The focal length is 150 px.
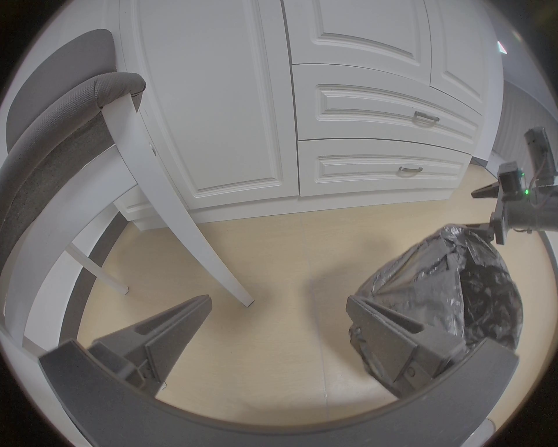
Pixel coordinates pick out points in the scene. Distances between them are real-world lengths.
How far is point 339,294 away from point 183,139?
57.3 cm

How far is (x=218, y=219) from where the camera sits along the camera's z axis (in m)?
0.56

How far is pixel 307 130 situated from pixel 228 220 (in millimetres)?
413

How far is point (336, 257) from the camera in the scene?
0.41 meters

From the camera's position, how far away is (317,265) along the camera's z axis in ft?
1.32

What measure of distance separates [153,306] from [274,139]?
604 millimetres

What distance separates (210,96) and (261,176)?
25.1 centimetres

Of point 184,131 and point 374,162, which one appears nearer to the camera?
point 184,131

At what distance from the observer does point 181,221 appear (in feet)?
0.47

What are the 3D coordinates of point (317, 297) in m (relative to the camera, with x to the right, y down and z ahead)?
(0.094, 0.179, 0.343)

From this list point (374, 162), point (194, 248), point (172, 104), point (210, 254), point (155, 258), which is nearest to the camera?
point (194, 248)

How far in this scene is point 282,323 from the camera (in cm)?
31.0

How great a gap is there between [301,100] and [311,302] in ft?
1.57

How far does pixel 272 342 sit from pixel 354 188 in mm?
498

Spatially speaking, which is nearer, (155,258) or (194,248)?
(194,248)

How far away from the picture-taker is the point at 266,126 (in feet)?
1.08

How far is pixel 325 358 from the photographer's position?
0.24 metres

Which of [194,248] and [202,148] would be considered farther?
[202,148]

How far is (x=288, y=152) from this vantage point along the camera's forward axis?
1.248ft

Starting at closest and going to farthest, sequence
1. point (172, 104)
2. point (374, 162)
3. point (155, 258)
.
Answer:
point (172, 104) < point (374, 162) < point (155, 258)

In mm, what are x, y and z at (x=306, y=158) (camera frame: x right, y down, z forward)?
(75, -182, 392)

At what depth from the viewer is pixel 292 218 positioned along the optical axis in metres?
0.54

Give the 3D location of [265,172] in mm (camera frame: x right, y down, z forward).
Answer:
(-39, -150, 420)
